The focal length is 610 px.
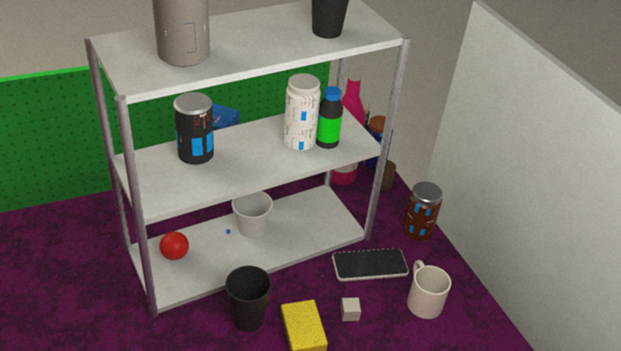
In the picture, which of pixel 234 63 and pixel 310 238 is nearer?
pixel 234 63

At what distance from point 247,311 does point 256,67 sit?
1.460ft

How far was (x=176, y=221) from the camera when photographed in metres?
1.364

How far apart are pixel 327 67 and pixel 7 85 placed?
2.831ft

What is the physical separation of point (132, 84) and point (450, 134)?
1064 mm

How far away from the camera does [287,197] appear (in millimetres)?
1432

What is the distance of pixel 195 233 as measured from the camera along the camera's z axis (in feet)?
4.344

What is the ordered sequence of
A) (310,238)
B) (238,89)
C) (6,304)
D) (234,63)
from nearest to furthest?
1. (234,63)
2. (6,304)
3. (310,238)
4. (238,89)

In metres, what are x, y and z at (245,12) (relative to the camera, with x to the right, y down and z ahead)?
(-0.113, -0.284, 1.063)

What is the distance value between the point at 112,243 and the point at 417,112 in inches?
74.87

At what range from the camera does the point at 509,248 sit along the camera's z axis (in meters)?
1.576

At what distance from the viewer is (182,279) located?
1.228 m

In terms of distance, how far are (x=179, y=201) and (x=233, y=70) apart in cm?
26.4

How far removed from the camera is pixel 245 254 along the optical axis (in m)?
1.291

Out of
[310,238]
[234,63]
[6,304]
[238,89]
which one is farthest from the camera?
[238,89]

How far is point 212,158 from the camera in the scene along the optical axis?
1140 millimetres

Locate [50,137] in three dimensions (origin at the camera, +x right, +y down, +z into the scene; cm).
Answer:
(-68.3, -10.1, 161.2)

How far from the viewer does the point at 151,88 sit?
0.868m

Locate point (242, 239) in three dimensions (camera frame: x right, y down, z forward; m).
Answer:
(-0.148, 0.138, 1.321)

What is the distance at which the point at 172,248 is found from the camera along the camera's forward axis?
1228 mm

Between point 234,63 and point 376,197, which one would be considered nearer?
point 234,63

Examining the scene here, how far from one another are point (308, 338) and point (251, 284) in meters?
0.148
